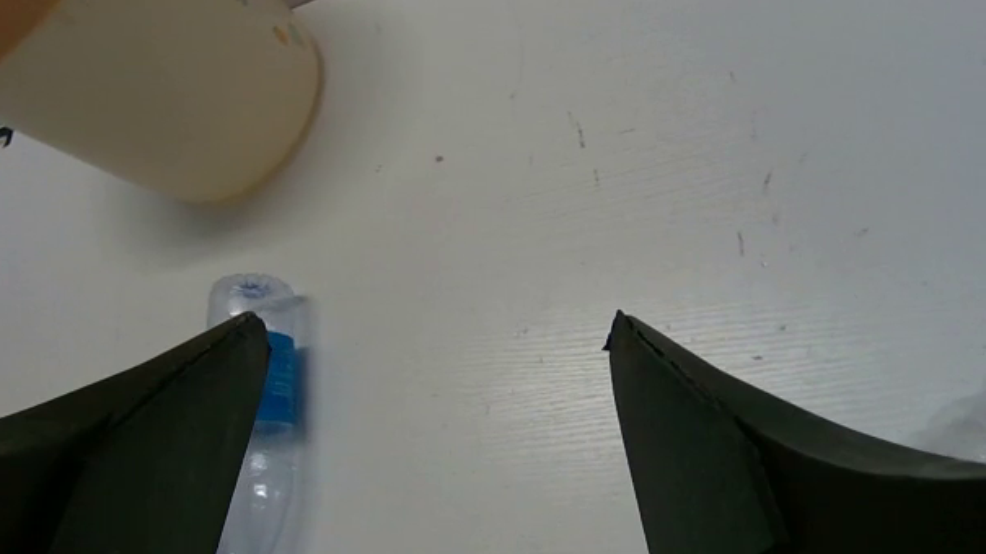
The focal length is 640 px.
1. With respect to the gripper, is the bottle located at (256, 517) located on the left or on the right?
left
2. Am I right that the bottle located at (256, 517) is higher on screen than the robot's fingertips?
no
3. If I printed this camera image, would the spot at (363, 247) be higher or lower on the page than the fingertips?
higher
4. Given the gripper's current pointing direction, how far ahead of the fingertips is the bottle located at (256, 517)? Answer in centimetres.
approximately 5.4 centimetres
